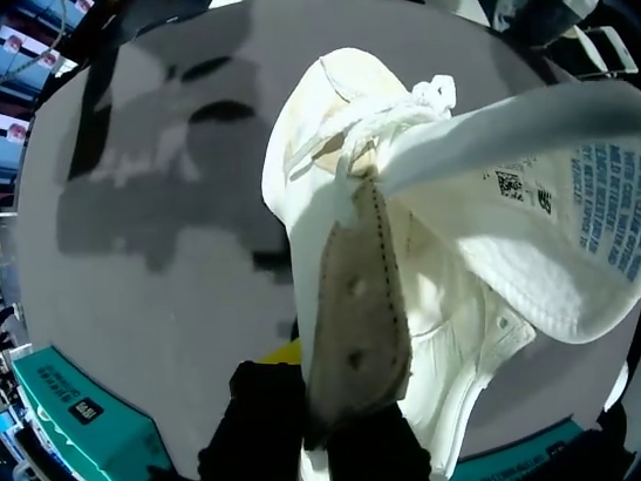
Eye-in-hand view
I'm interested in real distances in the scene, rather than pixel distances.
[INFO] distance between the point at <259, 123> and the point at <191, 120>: 8.2 cm
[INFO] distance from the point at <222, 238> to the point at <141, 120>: 20.0 cm
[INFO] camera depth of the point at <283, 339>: 21.6 cm
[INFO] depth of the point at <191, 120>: 21.6 cm
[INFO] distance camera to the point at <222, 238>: 21.8 cm
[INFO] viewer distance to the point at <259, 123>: 21.1 cm
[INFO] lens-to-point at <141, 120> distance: 22.2 cm
